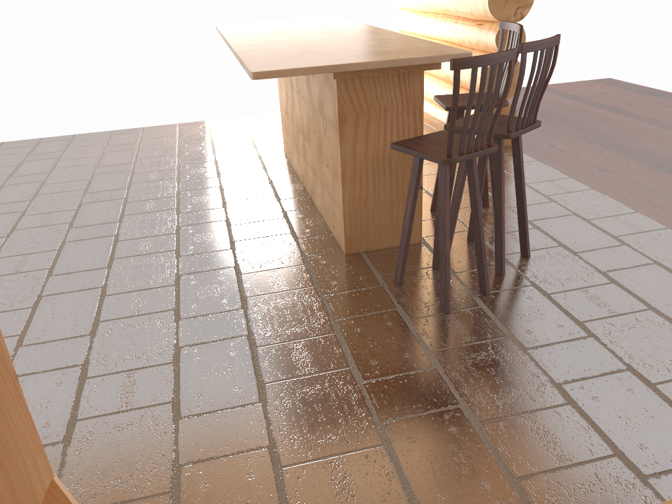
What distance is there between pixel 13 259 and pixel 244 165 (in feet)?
7.69

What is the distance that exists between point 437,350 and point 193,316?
135 cm

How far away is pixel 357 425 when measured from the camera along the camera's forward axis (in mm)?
2404

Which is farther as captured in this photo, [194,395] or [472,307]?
[472,307]

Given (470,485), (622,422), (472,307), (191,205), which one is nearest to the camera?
(470,485)

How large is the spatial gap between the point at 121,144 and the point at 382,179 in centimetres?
416

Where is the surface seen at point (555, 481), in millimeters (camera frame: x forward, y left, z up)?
(2095, -790, -826)

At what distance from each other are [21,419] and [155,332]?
2485mm

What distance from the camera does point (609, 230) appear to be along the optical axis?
395 cm

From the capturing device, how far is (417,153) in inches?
114

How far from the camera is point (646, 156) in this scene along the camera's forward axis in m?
5.32

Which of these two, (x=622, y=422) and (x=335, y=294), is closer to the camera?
(x=622, y=422)

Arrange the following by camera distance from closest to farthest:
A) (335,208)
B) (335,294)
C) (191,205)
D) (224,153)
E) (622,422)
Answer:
1. (622,422)
2. (335,294)
3. (335,208)
4. (191,205)
5. (224,153)

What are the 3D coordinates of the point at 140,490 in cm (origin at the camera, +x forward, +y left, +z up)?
(216, 72, -88)

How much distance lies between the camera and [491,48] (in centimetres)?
543

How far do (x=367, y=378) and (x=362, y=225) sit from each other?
134 centimetres

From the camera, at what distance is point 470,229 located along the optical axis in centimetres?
388

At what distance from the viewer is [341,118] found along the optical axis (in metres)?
3.45

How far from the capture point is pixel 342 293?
3.38 metres

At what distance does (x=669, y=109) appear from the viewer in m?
6.83

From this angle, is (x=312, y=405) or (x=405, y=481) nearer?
(x=405, y=481)

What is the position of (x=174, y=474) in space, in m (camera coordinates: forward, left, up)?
(2.22, 0.61, -0.85)

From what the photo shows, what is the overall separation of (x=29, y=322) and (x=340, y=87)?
221 centimetres
